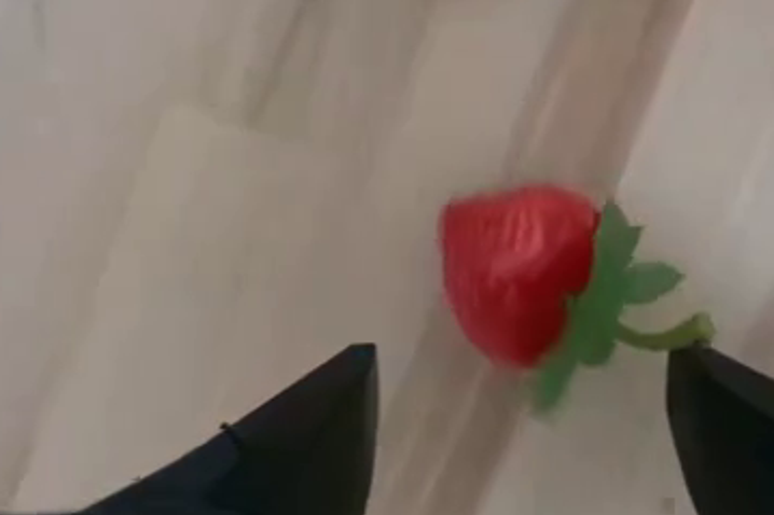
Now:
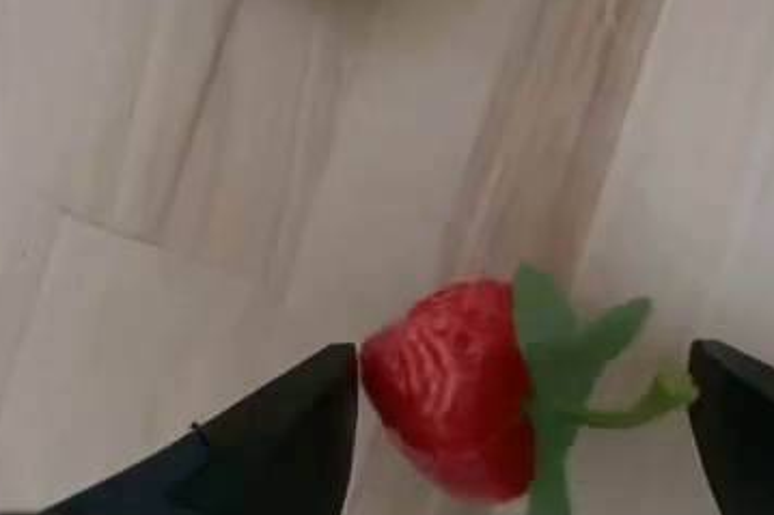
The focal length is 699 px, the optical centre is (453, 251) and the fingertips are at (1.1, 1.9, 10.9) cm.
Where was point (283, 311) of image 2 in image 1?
[364, 196]
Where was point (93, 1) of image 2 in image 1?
out of view
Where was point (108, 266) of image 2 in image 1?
[209, 148]
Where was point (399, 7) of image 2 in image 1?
out of view
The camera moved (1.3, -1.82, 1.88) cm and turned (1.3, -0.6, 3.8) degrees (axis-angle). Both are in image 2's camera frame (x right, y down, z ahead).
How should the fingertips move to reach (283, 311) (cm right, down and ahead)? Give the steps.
In image 1: (364, 196)
Lens distortion: small
Corrected for the turn = (364, 196) rotated by (-1.3, 0.6, -3.8) degrees = (369, 218)
Parallax in y = 218 - 311 = -93 px
Pixels from centre = 218 - 251 = -33 px
Depth = (focal length · move down - pixels from centre · move ahead) / parallax = (699 · (-1.82) - (-33) · 1.88) / (-93) = (-1272.18 - (-62.04)) / (-93) = -1210.14 / (-93) = 13.0 cm
Right of the camera = (x - centre x) · depth / focal length = (283 - 453) · 13.0 / 699 = -3.2 cm
Down from the camera = (y - centre y) · depth / focal length = (311 - 251) · 13.0 / 699 = 1.1 cm
Offset = (right, down, depth) - fingertips = (-3.2, 1.1, 13.0) - (1.1, 1.9, 10.9) = (-4.3, -0.8, 2.1) cm
Between the fingers? no
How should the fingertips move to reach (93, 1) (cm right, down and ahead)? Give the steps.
In image 1: out of view, so can't triangulate
Estimated depth ≈ 13.0 cm
Right of the camera = (x - centre x) · depth / focal length = (93 - 453) · 13.0 / 699 = -6.7 cm
Down from the camera = (y - centre y) · depth / focal length = (1 - 251) · 13.0 / 699 = -4.6 cm
Offset = (right, down, depth) - fingertips = (-6.7, -4.6, 13.0) - (1.1, 1.9, 10.9) = (-7.8, -6.5, 2.1) cm
Between the fingers? no
